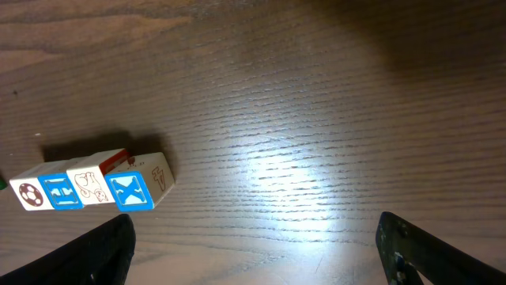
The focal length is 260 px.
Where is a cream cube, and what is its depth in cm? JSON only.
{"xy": [139, 180], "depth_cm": 16.6}
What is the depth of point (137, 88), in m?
0.17
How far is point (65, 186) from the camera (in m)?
0.18
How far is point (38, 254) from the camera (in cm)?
27.7
